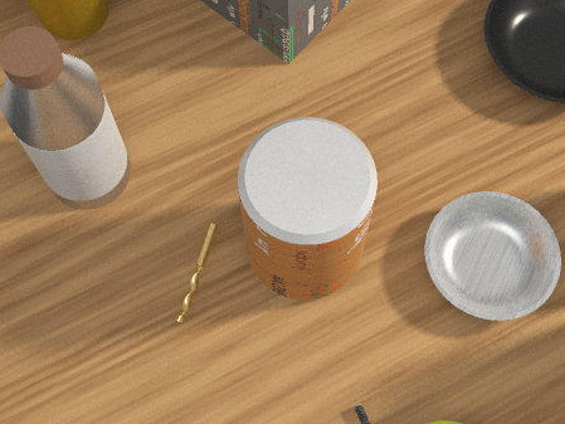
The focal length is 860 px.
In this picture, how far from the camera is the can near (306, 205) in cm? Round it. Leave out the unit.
44
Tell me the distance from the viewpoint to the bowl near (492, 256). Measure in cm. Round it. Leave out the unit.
54
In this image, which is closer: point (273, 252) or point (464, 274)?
point (273, 252)
